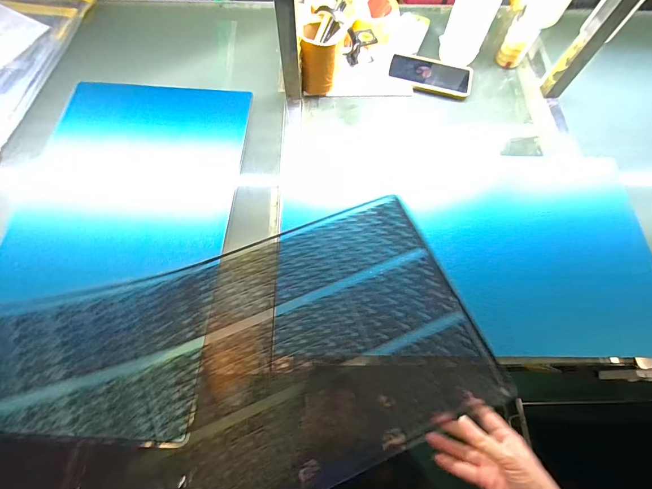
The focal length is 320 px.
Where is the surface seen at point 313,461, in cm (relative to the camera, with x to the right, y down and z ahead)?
(-1.6, 27.0, 39.5)

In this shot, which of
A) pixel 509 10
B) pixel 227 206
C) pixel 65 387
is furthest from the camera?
pixel 509 10

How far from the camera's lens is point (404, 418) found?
42.5cm

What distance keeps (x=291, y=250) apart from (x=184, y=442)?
0.28 meters

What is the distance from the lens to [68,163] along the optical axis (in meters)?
0.55

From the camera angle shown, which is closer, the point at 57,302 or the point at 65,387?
the point at 65,387

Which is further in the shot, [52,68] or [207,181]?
[52,68]

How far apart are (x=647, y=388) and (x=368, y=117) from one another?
133.2 centimetres

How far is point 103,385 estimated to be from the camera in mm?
375

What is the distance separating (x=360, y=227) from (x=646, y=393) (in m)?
1.30

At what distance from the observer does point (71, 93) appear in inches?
23.90

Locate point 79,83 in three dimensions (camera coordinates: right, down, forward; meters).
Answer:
(-0.478, -0.312, 0.617)

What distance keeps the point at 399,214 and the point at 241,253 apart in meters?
0.26

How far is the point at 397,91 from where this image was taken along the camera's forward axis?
2.099ft

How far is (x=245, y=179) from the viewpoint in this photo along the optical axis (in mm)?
545

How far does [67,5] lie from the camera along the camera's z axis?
2.275 ft

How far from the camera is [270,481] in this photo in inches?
15.09

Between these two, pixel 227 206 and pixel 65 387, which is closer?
pixel 65 387

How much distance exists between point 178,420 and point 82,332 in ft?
0.53

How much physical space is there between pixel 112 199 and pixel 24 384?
29.4 centimetres

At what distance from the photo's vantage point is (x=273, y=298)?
1.524ft

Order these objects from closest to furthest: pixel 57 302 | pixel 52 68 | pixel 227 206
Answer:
pixel 57 302 → pixel 227 206 → pixel 52 68

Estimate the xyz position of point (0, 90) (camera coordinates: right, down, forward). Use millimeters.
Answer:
(-619, -293, 604)
